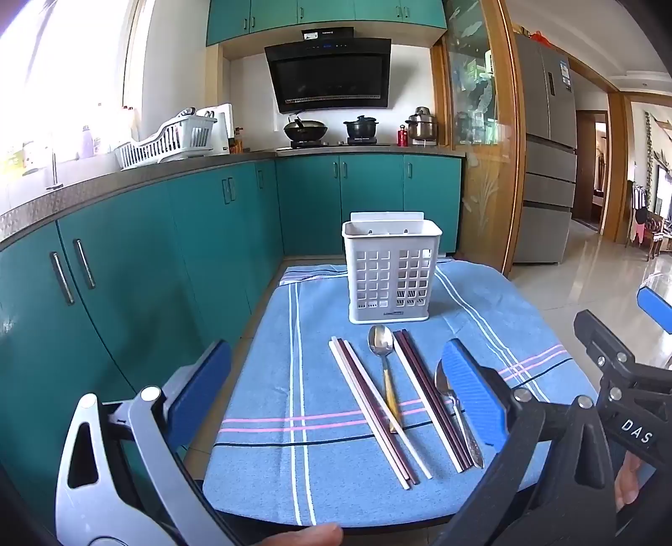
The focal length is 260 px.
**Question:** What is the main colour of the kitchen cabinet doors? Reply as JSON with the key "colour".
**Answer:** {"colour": "teal"}

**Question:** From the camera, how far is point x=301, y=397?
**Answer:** Estimated at 29.3 centimetres.

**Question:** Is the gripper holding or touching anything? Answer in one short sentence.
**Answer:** No, the gripper's jaws are open and hold nothing.

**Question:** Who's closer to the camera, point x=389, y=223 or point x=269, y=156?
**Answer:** Pretty sure it's point x=389, y=223.

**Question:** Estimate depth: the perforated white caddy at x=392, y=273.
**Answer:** It's about 38.5 centimetres away.

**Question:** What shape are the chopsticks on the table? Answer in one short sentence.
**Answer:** They are long, thin and straight.

